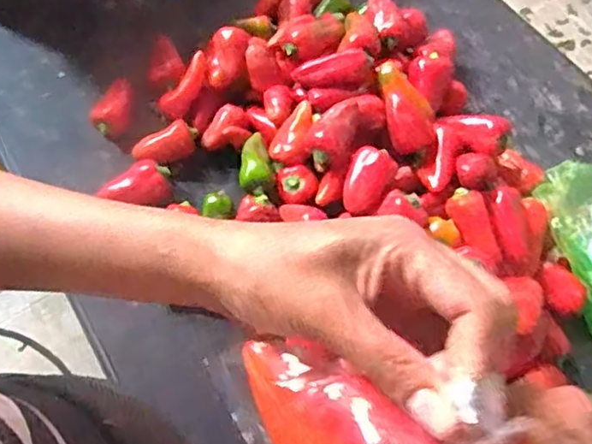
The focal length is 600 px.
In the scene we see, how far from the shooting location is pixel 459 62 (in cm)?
86.9

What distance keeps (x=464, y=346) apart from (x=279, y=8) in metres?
0.673

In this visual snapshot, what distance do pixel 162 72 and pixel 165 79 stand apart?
0.96 inches

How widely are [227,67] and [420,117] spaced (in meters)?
0.238

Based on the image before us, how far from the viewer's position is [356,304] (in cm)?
25.8

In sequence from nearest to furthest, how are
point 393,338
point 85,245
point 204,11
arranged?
1. point 393,338
2. point 85,245
3. point 204,11

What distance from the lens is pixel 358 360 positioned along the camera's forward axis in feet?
0.822

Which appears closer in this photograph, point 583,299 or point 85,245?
point 85,245

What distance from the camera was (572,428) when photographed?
258mm

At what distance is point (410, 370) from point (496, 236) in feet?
1.606

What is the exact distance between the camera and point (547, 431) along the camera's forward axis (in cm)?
25.6

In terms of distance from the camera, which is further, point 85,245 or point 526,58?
point 526,58

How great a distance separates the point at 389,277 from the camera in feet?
0.853

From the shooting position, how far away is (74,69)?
77.3cm

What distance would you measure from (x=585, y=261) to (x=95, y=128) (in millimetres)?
570

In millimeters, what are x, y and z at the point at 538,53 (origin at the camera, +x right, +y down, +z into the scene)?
(331, -241, 878)

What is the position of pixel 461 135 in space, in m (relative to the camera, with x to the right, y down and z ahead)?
(0.187, -0.106, 0.733)

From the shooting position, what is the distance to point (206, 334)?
2.142 feet

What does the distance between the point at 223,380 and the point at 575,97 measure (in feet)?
1.963

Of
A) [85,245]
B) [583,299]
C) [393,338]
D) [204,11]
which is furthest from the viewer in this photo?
[204,11]

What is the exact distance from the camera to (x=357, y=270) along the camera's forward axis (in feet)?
0.863

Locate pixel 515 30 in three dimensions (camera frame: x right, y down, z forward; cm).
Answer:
(30.7, -27.9, 88.8)
